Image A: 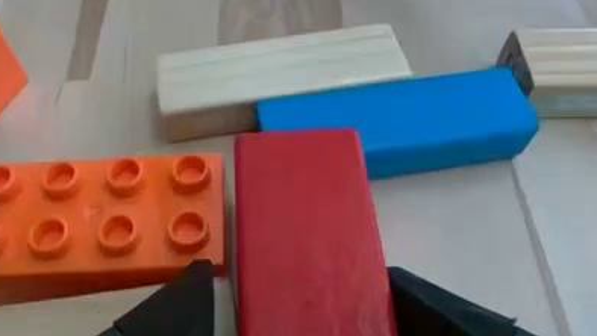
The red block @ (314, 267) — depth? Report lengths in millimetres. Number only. 97
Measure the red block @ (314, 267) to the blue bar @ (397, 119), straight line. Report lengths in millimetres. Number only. 60
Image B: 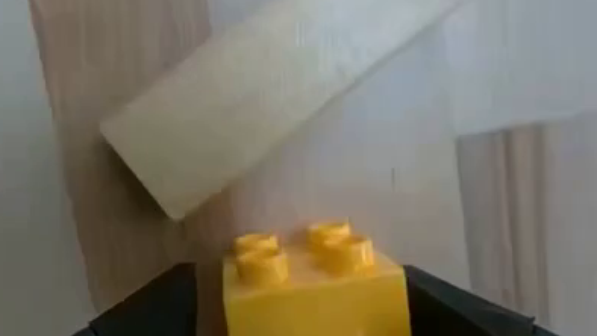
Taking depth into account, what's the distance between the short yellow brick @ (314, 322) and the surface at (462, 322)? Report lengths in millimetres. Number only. 23
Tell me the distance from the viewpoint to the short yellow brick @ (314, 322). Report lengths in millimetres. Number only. 78
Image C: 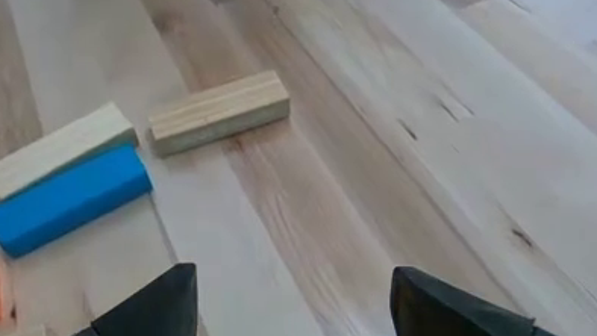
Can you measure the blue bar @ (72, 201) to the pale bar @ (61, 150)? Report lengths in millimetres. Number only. 35
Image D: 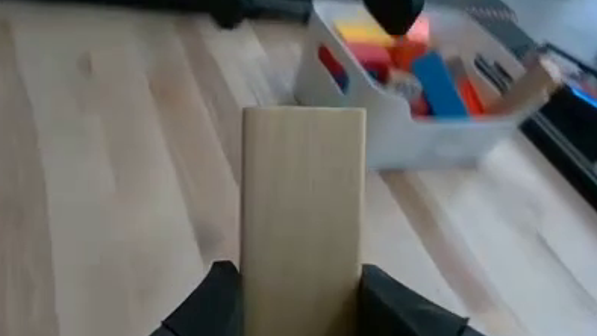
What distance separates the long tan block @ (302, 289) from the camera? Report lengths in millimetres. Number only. 97
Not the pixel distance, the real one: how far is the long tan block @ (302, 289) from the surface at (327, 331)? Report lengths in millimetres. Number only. 10
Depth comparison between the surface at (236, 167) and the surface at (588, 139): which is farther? surface at (588, 139)
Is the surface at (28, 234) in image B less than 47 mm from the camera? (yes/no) No.
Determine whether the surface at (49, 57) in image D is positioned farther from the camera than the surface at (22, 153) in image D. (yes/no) Yes.
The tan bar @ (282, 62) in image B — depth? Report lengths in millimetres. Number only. 97
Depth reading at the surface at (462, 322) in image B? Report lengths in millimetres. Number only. 76
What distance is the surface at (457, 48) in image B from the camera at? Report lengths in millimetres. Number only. 117
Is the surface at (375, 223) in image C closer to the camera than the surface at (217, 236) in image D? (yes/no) Yes.
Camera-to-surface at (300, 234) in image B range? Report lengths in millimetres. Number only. 114
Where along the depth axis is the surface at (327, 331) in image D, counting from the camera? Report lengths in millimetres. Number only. 97
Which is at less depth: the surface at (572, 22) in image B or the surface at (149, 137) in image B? surface at (149, 137) in image B
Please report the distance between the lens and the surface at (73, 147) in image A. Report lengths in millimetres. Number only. 149
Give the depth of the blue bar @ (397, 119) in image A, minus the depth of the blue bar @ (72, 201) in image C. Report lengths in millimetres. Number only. -84
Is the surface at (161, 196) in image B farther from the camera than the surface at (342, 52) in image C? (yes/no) No.
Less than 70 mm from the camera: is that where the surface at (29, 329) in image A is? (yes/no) No.
